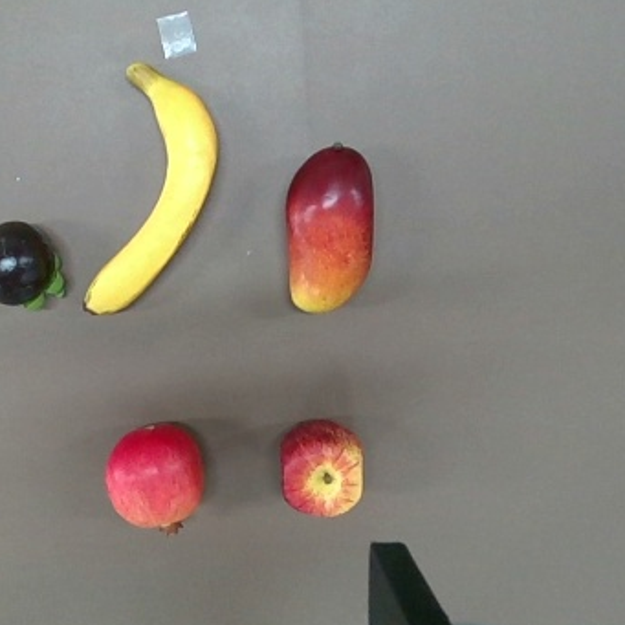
The apple at (319, 449) - right of the hand or not? (yes/no)
Yes.
What's the fingertip-to-target distance if the target is the banana (millimeters)? A rough figure will do.
Right now, the banana is 398 millimeters from the gripper tips.
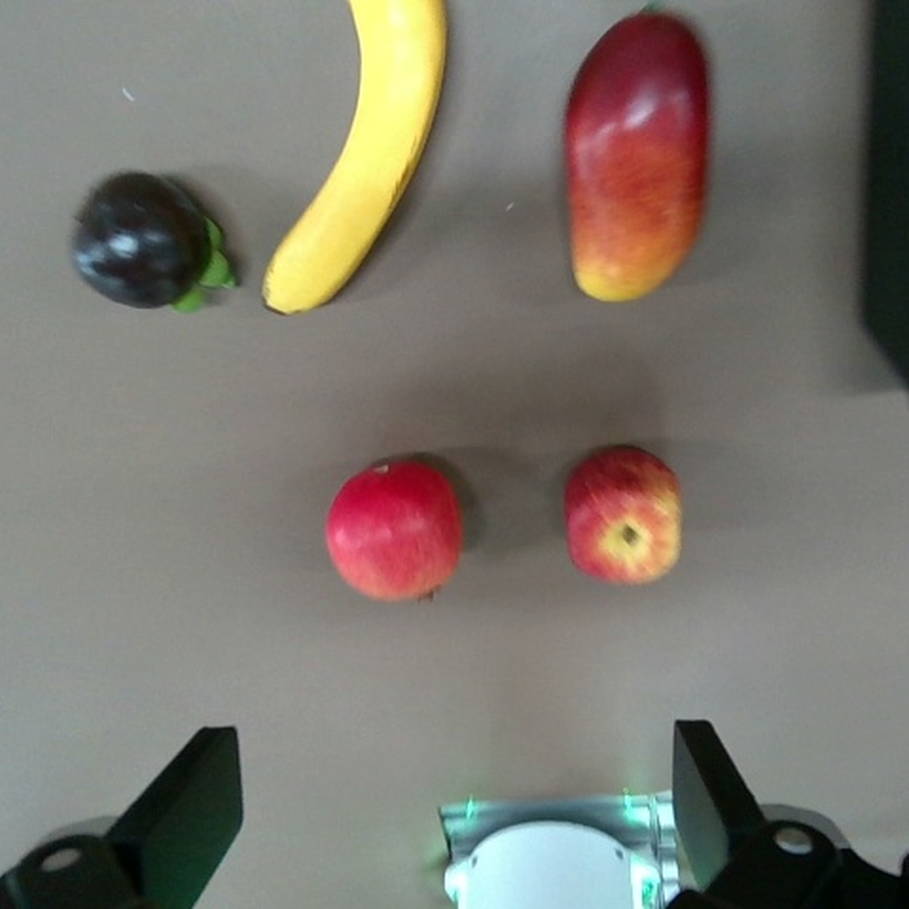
The banana - right of the hand or not? (yes/no)
No.
What's the fingertip-to-target distance if the target is the apple at (622, 491) (millimeters)? A rough figure will do.
Right now, the apple at (622, 491) is 237 millimeters from the gripper tips.
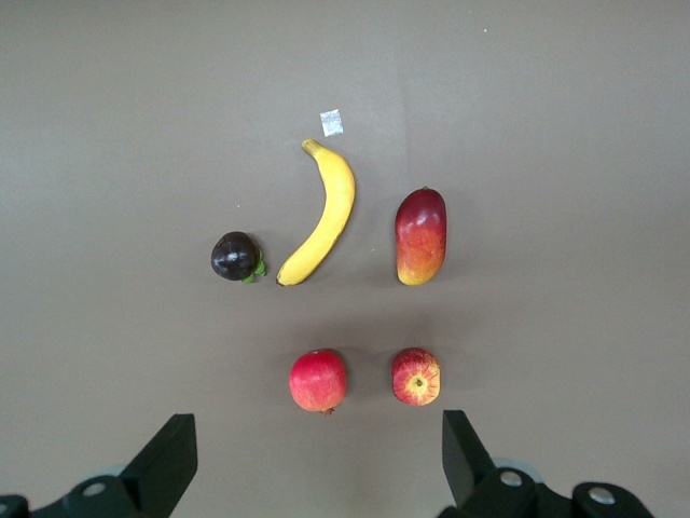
The apple at (415, 367) - right of the hand or not? (yes/no)
Yes.
What's the fingertip-to-target distance if the target is the banana (millimeters)? A rough figure will do.
Right now, the banana is 380 millimeters from the gripper tips.
